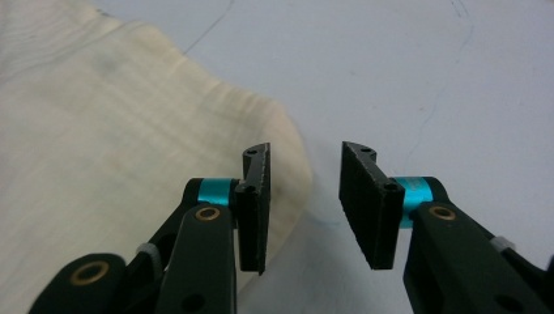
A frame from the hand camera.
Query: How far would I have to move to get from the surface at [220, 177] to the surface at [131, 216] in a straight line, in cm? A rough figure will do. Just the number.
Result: 4
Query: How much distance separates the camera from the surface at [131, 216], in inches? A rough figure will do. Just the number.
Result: 5
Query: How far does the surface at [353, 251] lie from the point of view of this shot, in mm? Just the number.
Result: 110
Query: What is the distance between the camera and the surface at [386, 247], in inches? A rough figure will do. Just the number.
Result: 3
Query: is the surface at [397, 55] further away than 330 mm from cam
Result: no
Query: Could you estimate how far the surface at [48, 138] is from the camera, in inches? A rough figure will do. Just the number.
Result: 5
